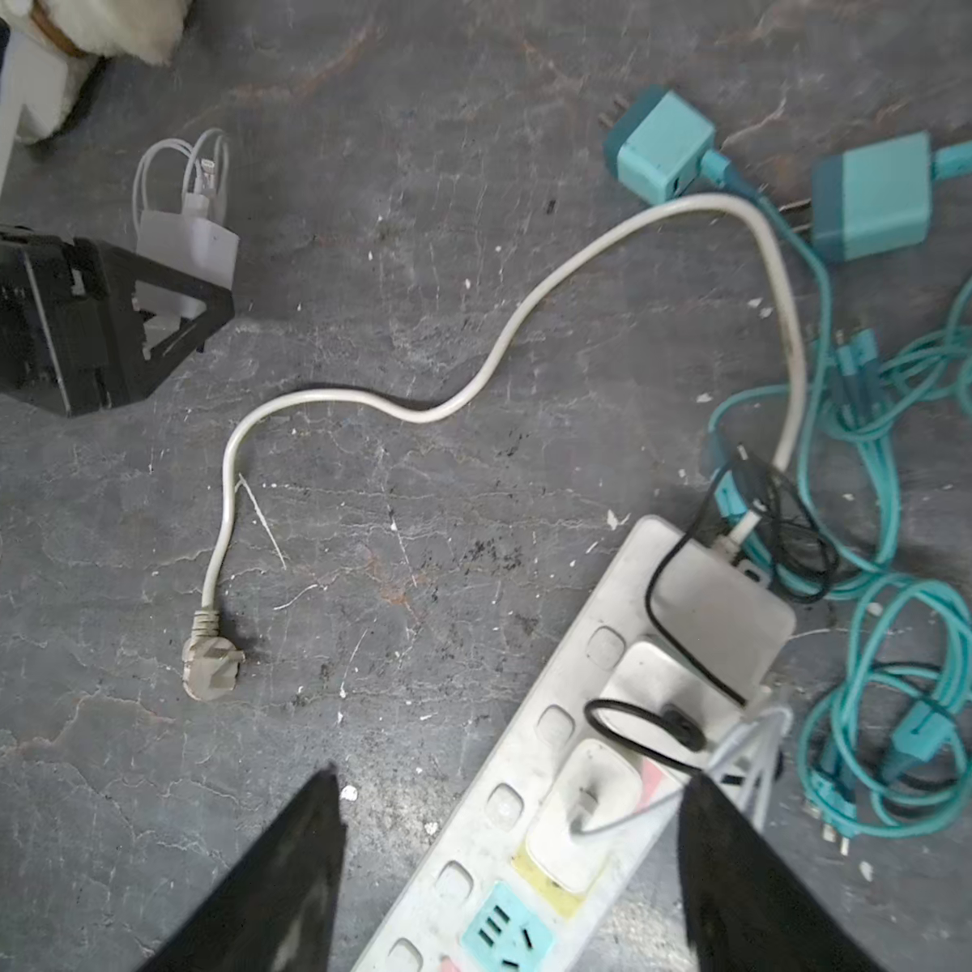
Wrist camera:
In a straight line, how far is the white power strip from the fingertips, in centimeters? No need to be exact. Just the number.
Answer:
19
